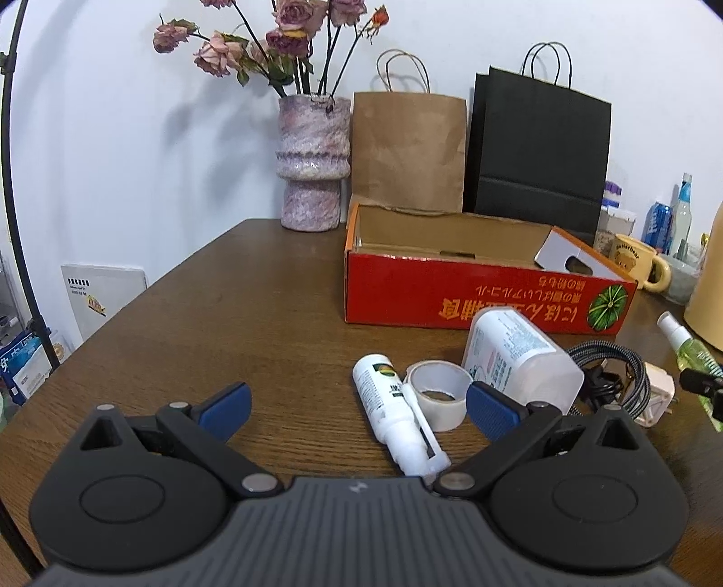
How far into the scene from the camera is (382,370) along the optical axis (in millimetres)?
212

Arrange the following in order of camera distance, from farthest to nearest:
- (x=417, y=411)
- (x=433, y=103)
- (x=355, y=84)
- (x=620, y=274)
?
(x=355, y=84) → (x=433, y=103) → (x=620, y=274) → (x=417, y=411)

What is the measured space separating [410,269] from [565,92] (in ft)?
1.571

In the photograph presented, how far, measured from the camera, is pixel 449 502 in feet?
0.174

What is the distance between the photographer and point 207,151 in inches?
24.99

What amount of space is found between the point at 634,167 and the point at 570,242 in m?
0.405

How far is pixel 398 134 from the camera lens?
0.540 m

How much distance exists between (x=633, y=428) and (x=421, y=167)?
21.80 inches

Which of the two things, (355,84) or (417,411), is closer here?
(417,411)

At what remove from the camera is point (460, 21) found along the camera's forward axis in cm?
46.6

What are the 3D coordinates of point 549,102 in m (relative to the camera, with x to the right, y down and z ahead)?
(0.324, -0.340, 0.435)

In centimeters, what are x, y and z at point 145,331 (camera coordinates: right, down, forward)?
(-20.8, 2.9, 28.0)

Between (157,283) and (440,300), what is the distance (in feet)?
1.112

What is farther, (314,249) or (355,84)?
(355,84)

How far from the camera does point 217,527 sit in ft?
0.143

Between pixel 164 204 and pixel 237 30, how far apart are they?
1.453ft

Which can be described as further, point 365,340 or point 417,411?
point 365,340

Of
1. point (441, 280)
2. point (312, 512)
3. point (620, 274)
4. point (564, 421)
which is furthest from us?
point (620, 274)

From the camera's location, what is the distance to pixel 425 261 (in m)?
0.280

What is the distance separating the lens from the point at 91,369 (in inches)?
8.65

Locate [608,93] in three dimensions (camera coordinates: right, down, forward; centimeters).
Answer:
(54.3, -45.5, 47.7)

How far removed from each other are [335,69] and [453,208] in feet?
1.167

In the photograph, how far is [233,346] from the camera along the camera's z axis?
10.78 inches
